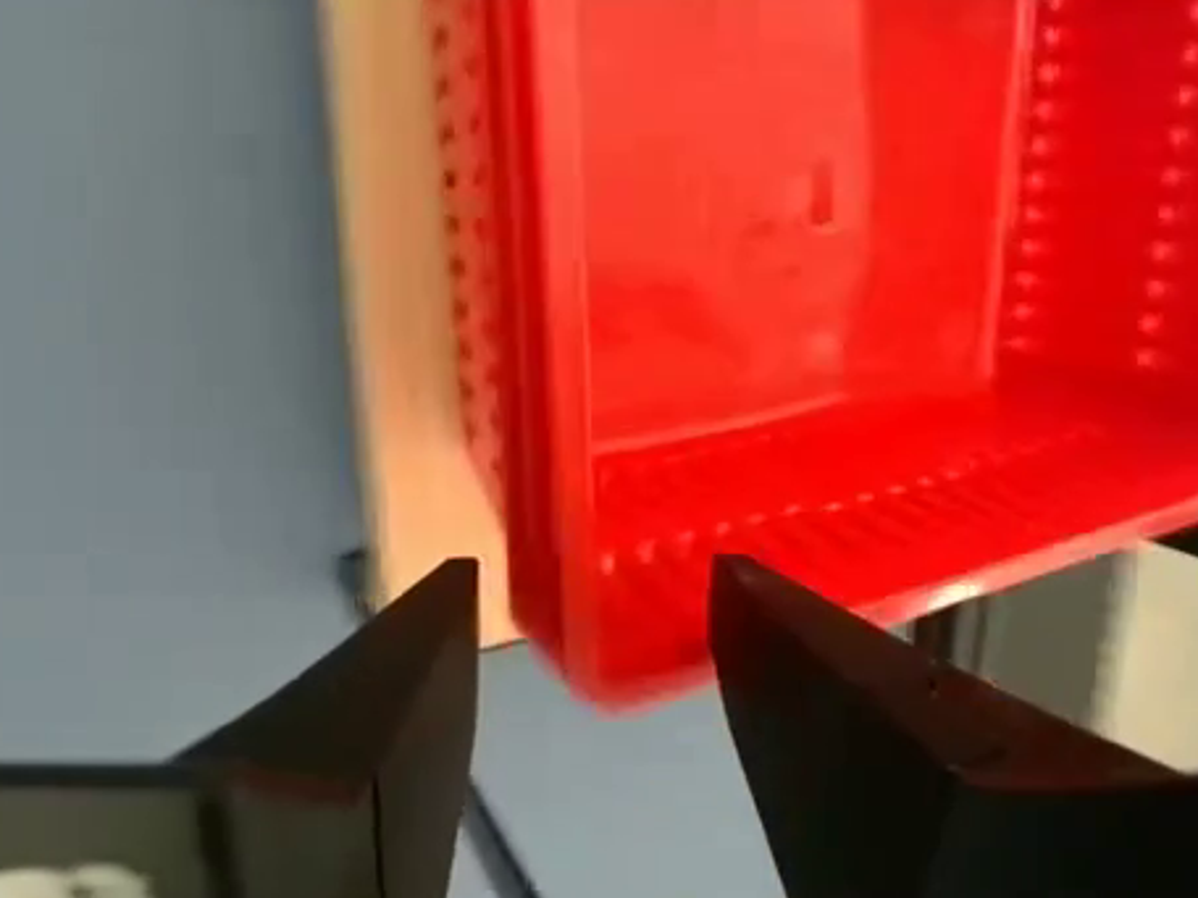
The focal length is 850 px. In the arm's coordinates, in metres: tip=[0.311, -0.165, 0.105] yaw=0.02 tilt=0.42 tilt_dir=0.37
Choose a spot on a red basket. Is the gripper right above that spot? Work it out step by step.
Red basket: pixel (894, 216)
Spot straight below the gripper: (570, 578)
Gap right in the image ≈ 0.117 m
Gap up in the image ≈ 0.053 m
Image right, in the arm's axes = (cos(yaw), sin(yaw)) = (cos(0.02), sin(0.02)) = (1.000, 0.020)
Image up, in the arm's axes = (-sin(yaw), cos(yaw)) = (-0.020, 1.000)
Move = gap right · image right + gap up · image up = 0.117 · (1.000, 0.020) + 0.053 · (-0.020, 1.000) = (0.116, 0.055) m
Goal = tip + move = (0.311, -0.165) + (0.116, 0.055) = (0.427, -0.110) m
Length of the move = √(0.116² + 0.055²) = 0.128 m
Lined up (within 0.02 m)? 0.128 ≥ 0.02, so no
